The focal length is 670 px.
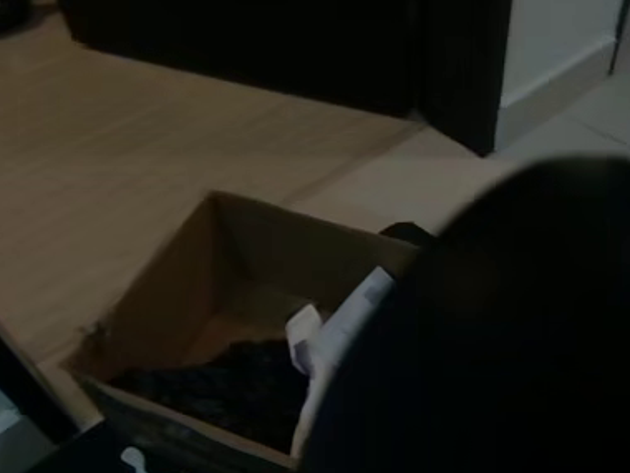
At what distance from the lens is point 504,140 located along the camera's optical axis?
3.399ft

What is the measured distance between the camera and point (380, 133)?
1.096 metres

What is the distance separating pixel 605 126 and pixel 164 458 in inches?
32.26

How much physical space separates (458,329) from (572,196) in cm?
2.8

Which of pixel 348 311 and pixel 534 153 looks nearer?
pixel 348 311

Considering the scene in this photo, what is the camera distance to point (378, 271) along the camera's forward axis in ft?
2.388

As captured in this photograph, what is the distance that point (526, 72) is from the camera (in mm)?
992

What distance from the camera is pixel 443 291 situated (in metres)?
0.098

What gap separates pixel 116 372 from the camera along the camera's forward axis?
0.685m

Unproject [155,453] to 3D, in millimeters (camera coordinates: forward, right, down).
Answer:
(718, -168, 231)

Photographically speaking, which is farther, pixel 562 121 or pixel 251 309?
pixel 562 121

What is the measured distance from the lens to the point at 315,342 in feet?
2.318

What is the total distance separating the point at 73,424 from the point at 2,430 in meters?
0.083

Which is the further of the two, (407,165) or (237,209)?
(407,165)

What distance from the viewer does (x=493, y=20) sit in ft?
2.941

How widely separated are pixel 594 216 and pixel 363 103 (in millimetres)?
1061

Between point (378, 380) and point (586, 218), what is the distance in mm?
40

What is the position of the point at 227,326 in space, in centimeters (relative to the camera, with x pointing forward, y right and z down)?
(82.8, -10.5, 11.1)

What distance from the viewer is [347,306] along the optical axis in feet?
2.331

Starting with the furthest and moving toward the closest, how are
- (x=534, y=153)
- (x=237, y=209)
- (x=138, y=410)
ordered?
(x=534, y=153), (x=237, y=209), (x=138, y=410)

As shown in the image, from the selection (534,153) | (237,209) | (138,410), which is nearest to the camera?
(138,410)

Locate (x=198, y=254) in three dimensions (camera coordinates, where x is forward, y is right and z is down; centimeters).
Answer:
(78.3, -13.1, 2.3)

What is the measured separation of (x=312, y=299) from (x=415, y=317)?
737 mm
